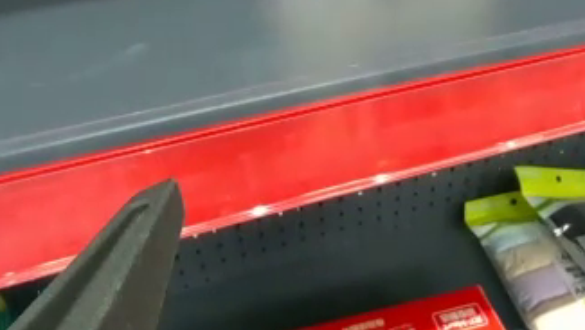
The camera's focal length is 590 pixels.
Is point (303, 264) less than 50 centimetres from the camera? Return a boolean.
False
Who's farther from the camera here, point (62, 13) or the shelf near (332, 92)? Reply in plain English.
The farther one is point (62, 13).
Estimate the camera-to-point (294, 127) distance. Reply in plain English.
25 centimetres or so.
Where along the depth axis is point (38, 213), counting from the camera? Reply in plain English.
Roughly 24 centimetres.
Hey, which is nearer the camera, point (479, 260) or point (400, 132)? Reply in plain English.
Pretty sure it's point (400, 132).
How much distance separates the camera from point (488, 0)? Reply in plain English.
Looks like 31 centimetres.
